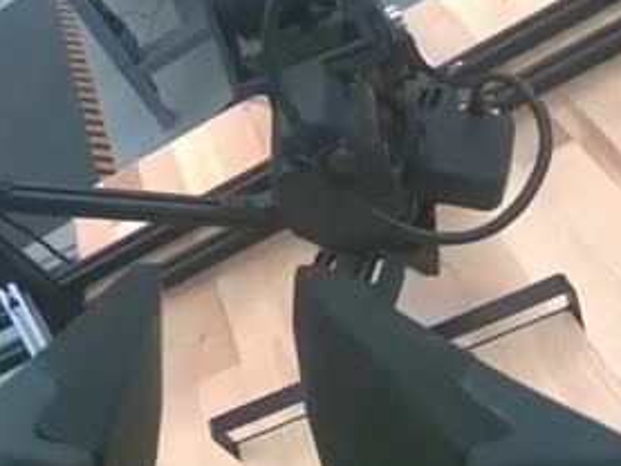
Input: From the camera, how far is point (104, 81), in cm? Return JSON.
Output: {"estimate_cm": 258.7}
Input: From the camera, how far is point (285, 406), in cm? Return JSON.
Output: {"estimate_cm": 40.5}
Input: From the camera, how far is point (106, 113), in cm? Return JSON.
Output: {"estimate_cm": 247.7}
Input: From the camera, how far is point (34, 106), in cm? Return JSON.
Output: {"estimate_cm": 253.8}
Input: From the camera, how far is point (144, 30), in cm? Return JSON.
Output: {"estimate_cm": 232.3}
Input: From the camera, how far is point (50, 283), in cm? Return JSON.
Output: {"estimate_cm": 68.9}
